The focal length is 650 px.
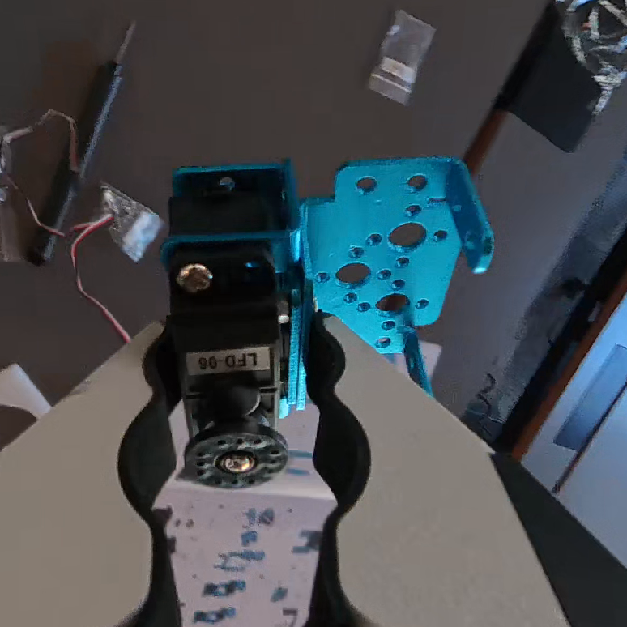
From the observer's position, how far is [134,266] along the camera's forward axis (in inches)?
21.38

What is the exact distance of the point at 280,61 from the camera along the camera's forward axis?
0.543 meters

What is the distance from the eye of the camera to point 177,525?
2.123ft

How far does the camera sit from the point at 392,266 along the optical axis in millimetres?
142

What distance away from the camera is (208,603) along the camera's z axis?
2.319 feet
